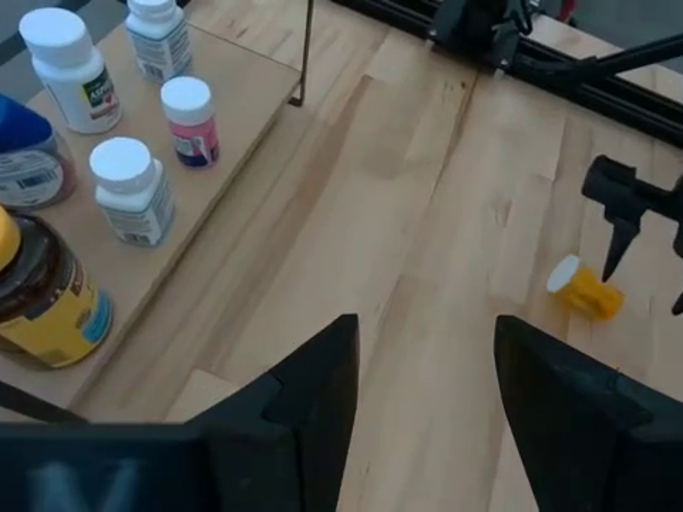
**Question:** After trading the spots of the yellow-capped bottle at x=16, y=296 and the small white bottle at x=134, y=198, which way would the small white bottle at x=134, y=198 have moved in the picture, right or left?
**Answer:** left

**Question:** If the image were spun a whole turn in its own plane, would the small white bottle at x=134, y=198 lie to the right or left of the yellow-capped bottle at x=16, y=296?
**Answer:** right

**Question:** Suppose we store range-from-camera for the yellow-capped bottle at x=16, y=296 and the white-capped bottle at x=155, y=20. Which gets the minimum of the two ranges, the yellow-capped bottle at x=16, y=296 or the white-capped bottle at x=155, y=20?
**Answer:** the yellow-capped bottle

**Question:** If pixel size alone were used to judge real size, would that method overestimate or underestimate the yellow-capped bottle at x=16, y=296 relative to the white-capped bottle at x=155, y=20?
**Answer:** overestimate

